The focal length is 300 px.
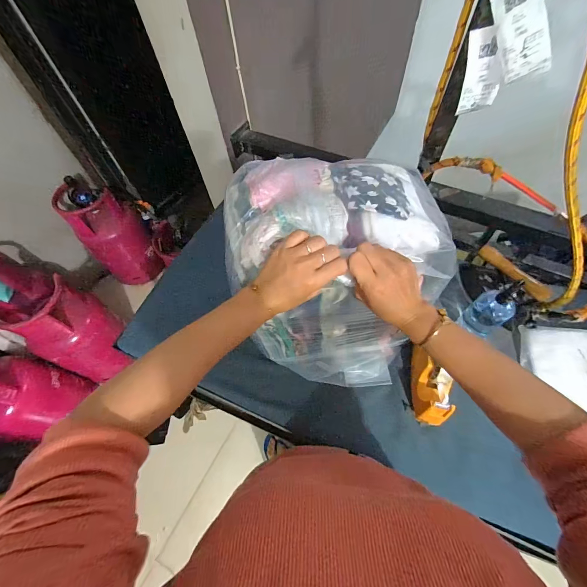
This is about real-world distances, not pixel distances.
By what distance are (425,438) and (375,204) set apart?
0.51m

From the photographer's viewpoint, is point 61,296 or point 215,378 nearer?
point 215,378

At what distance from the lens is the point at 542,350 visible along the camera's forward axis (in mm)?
688

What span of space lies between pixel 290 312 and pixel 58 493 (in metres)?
0.34

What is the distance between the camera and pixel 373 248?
0.35m

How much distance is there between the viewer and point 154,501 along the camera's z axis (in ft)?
4.20

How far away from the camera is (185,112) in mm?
894

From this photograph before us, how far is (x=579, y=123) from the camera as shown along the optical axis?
38.9 centimetres

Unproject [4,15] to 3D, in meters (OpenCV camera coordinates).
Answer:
(-1.046, -1.009, 1.081)

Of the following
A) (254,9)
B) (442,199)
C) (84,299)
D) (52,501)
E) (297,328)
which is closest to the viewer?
(52,501)

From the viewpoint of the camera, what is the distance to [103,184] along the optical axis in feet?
5.33

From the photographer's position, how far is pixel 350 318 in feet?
1.81

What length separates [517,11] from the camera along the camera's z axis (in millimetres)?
414

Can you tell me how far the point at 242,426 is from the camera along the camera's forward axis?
4.629 feet

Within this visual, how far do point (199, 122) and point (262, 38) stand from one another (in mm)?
535

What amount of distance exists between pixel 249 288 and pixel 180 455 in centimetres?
132.1

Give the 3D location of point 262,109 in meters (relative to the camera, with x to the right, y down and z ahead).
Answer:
(-0.136, -0.796, 1.290)

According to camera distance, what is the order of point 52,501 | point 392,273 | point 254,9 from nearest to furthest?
point 52,501 → point 392,273 → point 254,9

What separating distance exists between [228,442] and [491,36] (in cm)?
155.7

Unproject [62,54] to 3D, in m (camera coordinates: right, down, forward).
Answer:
(-0.996, -1.031, 1.285)

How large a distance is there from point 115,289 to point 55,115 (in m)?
1.04

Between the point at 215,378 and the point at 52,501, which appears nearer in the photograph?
the point at 52,501

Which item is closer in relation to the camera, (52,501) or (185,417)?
(52,501)
